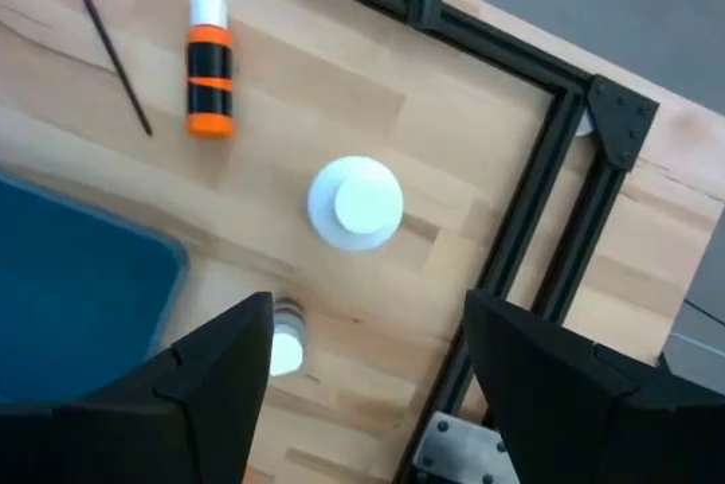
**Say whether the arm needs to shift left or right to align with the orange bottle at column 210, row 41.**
Left

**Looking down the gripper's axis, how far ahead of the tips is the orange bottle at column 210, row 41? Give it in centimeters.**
24.5 cm

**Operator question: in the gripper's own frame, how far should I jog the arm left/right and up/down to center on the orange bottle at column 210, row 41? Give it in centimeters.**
10.2 cm left; 7.8 cm up

